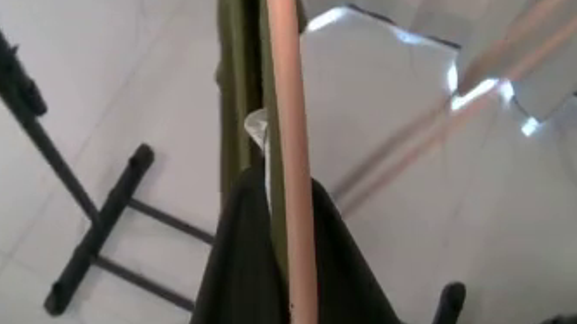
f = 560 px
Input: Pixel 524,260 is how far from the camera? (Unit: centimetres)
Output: 121
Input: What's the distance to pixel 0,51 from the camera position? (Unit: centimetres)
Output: 62
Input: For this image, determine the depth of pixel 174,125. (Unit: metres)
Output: 1.28
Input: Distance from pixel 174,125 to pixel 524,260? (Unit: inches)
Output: 32
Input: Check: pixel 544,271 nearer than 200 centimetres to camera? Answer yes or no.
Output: Yes.
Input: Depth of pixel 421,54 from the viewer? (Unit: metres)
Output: 1.40
